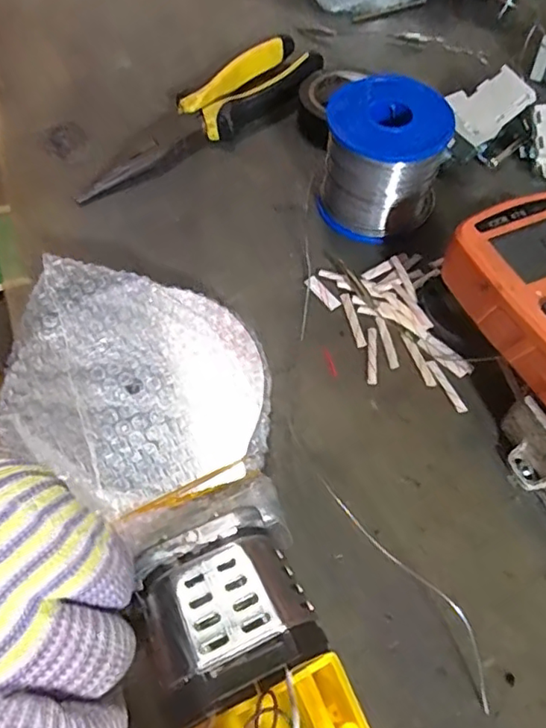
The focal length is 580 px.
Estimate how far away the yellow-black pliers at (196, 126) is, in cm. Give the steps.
Edge pixels: (76, 202), (315, 51)
Actual size across the view ~ 18.4 cm
Size in the image = sqrt((315 - 76)**2 + (202 - 51)**2) = 283 px
Distance = focal length * actual size / size in the image = 580 * 18.4 / 283 = 37.7 cm
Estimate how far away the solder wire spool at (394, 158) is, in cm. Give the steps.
Edge pixels: (381, 75), (381, 243)
Actual size across the view ~ 9.6 cm
Size in the image = 243 - 75 = 168 px
Distance = focal length * actual size / size in the image = 580 * 9.6 / 168 = 33.1 cm
